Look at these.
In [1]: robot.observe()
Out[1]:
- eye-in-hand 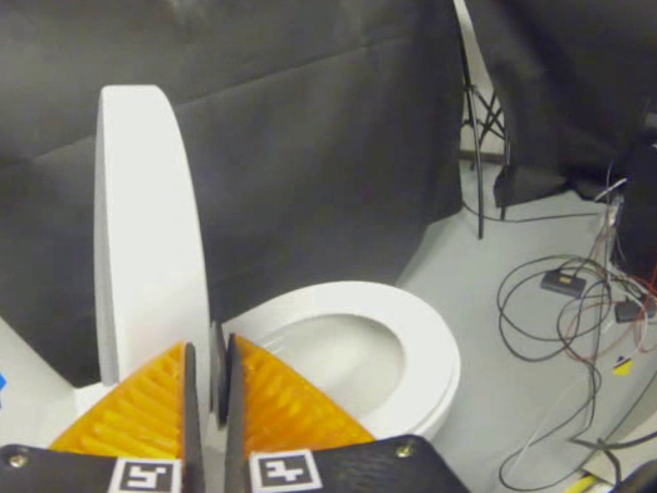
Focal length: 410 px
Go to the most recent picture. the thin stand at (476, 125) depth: 1.21 meters
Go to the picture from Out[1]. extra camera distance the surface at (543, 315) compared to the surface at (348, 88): 0.13 meters
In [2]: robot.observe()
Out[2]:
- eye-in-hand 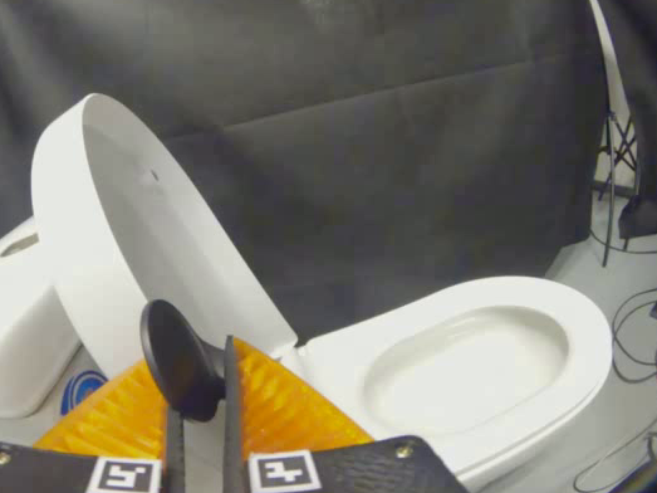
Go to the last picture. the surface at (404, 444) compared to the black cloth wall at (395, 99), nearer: the surface at (404, 444)
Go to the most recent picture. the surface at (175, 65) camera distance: 0.58 meters
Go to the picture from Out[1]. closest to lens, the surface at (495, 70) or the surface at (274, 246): the surface at (274, 246)
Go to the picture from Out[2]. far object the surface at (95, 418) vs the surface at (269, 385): the surface at (269, 385)
